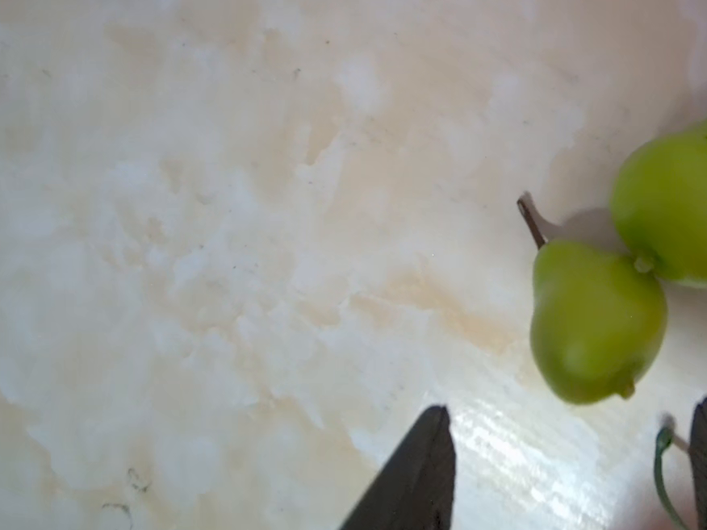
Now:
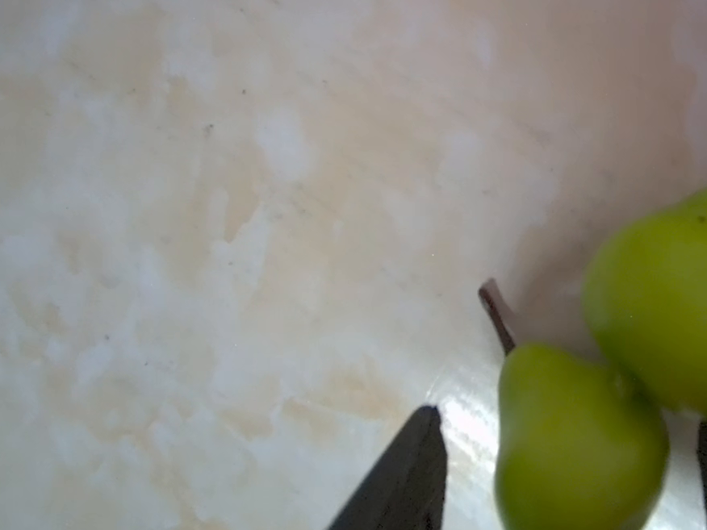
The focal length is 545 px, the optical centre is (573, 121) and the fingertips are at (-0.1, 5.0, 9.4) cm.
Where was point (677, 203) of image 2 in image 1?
[682, 130]
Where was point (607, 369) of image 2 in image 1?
[620, 250]
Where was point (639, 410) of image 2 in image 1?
[646, 283]
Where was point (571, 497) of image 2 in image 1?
[589, 345]
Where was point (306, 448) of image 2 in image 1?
[369, 335]
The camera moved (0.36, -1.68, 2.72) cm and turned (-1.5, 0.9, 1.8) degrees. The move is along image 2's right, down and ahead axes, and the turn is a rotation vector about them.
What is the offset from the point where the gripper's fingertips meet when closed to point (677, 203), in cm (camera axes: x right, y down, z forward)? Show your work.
In image 1: (682, 130)
Lens distortion: small
Without the rotation = (682, 130) rotated by (1.5, -0.9, -1.8) degrees = (673, 112)
Disparity in y = 112 - 203 = -91 px
Pixels from centre = 112 - 121 = -9 px
Depth = (focal length × move down - pixels from centre × move ahead) / disparity = (545 × (-1.68) - (-9) × 2.72) / (-91) = (-915.6 - (-24.48)) / (-91) = -891.12 / (-91) = 9.8 cm
Right of the camera = (x - centre x) × depth / focal length = (677 - 573) × 9.8 / 545 = 1.9 cm
Down from the camera = (y - centre y) × depth / focal length = (203 - 121) × 9.8 / 545 = 1.5 cm
Offset = (right, down, depth) - fingertips = (1.9, 1.5, 9.8) - (-0.1, 5.0, 9.4) = (2.0, -3.5, 0.4) cm
Is that point where the fingertips would close? no
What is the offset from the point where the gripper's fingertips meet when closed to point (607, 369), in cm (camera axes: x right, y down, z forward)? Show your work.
In image 1: (620, 250)
Lens distortion: small
Without the rotation = (620, 250) rotated by (1.5, -0.9, -1.8) degrees = (615, 233)
Disparity in y = 233 - 369 = -136 px
Pixels from centre = 233 - 121 = 112 px
Depth = (focal length × move down - pixels from centre × move ahead) / disparity = (545 × (-1.68) - 112 × 2.72) / (-136) = (-915.6 - 304.64) / (-136) = -1220.24 / (-136) = 9.0 cm
Right of the camera ≈ 0.6 cm
Down from the camera ≈ 3.8 cm
Offset = (right, down, depth) - fingertips = (0.6, 3.8, 9.0) - (-0.1, 5.0, 9.4) = (0.7, -1.2, -0.4) cm
Is that point where the fingertips would close? maybe
